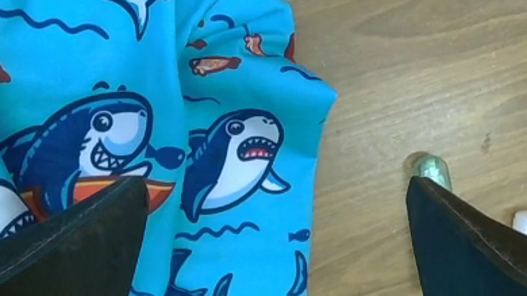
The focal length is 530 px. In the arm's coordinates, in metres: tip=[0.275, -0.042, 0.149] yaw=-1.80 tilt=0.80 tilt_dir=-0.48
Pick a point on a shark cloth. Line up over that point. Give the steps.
Shark cloth: pixel (24, 61)
Going straight down, the gripper lands at: (226, 135)
Error right in the image: about -0.085 m
Error up in the image: about 0.037 m
Image right, in the arm's axes = (cos(yaw), sin(yaw)) = (cos(-1.80), sin(-1.80)) = (-0.227, -0.974)
Image up, in the arm's axes = (-sin(yaw), cos(yaw)) = (0.974, -0.227)
Move = error right * image right + error up * image up = -0.085 * (-0.227, -0.974) + 0.037 * (0.974, -0.227) = (0.055, 0.074) m
Target = tip + move = (0.275, -0.042) + (0.055, 0.074) = (0.330, 0.032) m
Length of the move = sqrt(0.055^2 + 0.074^2) = 0.092 m
Lined up already (within 0.02 m)? 0.092 >= 0.02, so no
